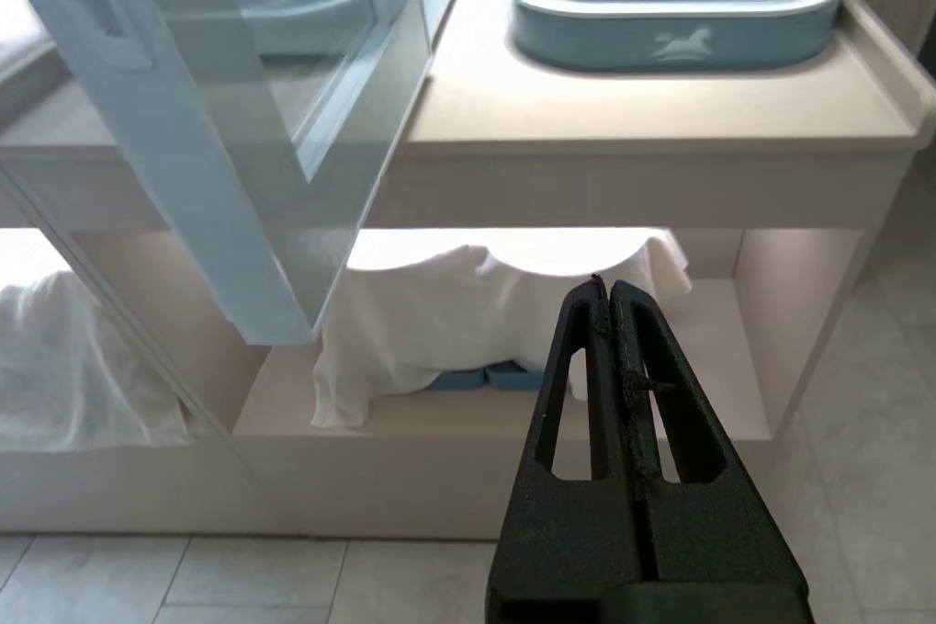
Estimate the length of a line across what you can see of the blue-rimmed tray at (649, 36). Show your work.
Physical size ≈ 32.3 cm
Opposite edges: (510, 36), (831, 36)
Size in the image = 831 − 510 = 321 px
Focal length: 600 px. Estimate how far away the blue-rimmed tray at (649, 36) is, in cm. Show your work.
Depth = focal length × physical size / size in the image = 600 × 32.3 / 321 = 60.4 cm
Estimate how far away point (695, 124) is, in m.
0.516
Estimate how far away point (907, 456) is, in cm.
130.2
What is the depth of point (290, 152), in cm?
30.2
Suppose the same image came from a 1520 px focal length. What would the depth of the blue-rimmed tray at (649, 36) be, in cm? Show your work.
Depth = focal length × physical size / size in the image = 1520 × 32.3 / 321 = 152.9 cm
